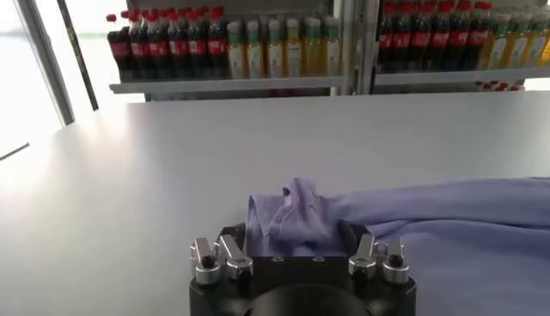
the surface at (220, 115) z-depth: 502 mm
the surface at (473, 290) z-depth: 185 mm
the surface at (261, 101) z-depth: 564 mm
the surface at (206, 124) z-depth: 466 mm
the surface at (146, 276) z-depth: 205 mm
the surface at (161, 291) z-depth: 194 mm
